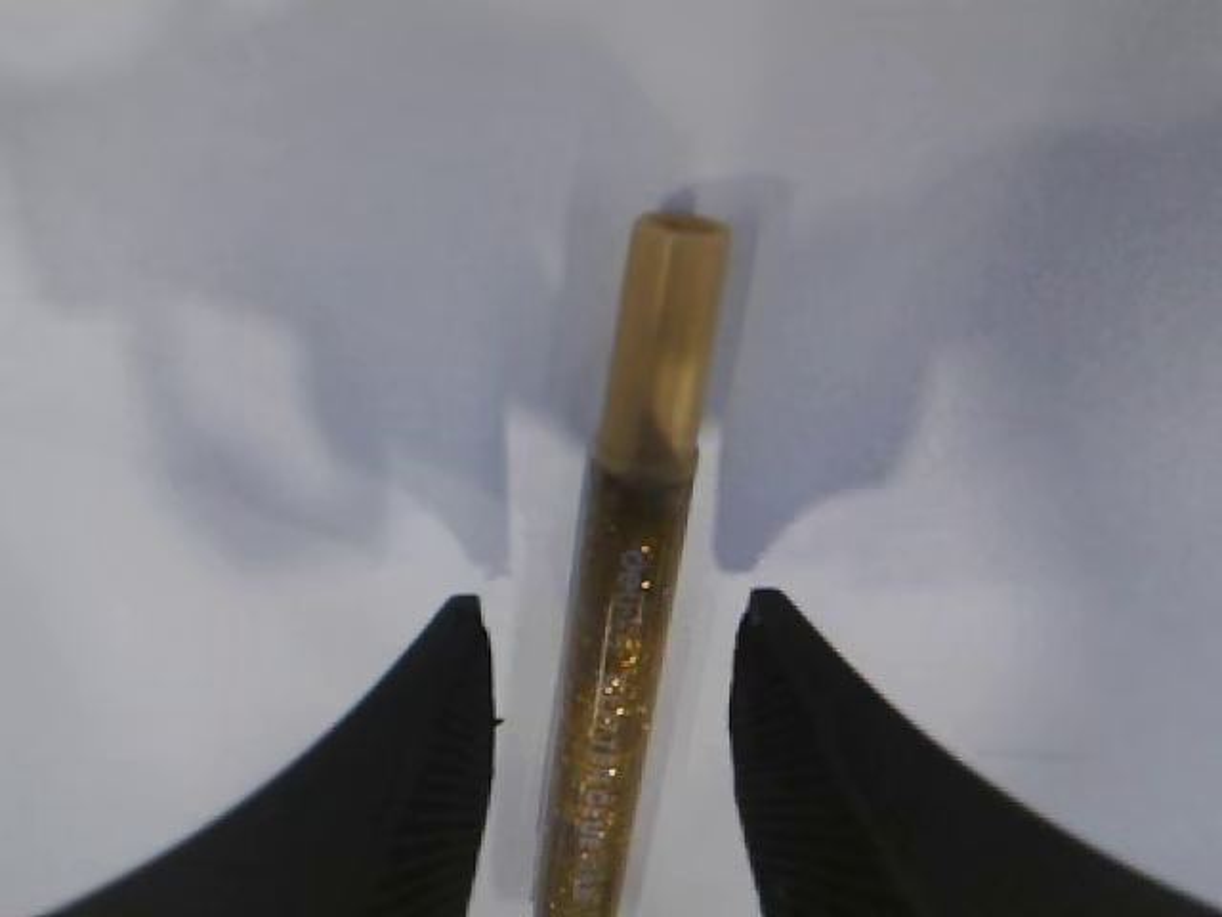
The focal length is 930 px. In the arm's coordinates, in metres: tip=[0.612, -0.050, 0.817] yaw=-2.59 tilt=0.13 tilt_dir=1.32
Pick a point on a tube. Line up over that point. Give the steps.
Tube: at (631, 575)
Spot straight below the gripper: (609, 591)
Offset right in the image ≈ 0.003 m
Offset up in the image ≈ 0.003 m
Image right, in the arm's axes = (cos(yaw), sin(yaw)) = (cos(-2.59), sin(-2.59)) = (-0.852, -0.524)
Image up, in the arm's axes = (-sin(yaw), cos(yaw)) = (0.524, -0.852)
Move = offset right × image right + offset up × image up = 0.003 × (-0.852, -0.524) + 0.003 × (0.524, -0.852) = (-0.001, -0.004) m
Goal = tip + move = (0.612, -0.050) + (-0.001, -0.004) = (0.611, -0.054) m
Distance to move = √((-0.001)² + (-0.004)²) = 0.004 m
Lined up already (within 0.02 m)? 0.004 < 0.02, so yes
